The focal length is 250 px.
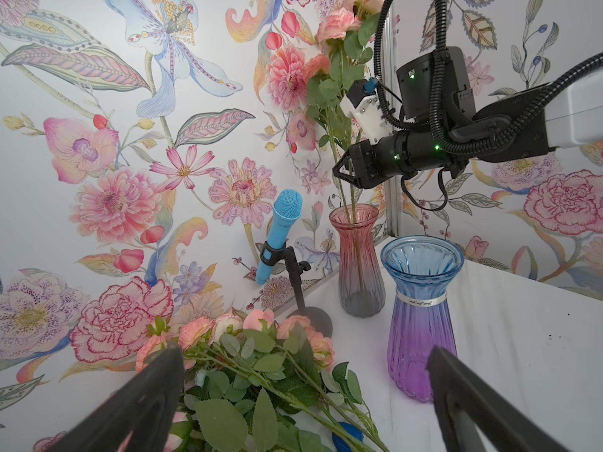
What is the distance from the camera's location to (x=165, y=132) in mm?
434

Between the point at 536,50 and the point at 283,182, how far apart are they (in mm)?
552

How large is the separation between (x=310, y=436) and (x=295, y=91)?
58.6cm

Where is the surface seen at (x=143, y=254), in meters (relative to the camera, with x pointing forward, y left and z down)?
(0.453, 0.277, 0.046)

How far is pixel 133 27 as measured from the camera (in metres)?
0.382

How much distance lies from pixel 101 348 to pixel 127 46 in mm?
462

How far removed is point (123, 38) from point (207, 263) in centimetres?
37.1

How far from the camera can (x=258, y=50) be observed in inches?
19.54

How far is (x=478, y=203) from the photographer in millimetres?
648

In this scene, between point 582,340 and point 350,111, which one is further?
point 582,340

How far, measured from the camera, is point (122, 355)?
0.467m

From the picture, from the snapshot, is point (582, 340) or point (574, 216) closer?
point (582, 340)

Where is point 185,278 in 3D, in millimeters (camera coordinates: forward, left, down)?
(503, 227, 95)

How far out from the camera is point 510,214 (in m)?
0.600

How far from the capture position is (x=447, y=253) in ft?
1.112

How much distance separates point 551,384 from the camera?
1.221 feet

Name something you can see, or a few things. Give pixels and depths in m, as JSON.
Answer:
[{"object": "blue-and-purple vase", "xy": [418, 313], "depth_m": 0.336}, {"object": "pink vase", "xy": [359, 258], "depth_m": 0.509}]

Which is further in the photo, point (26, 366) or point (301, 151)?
point (301, 151)
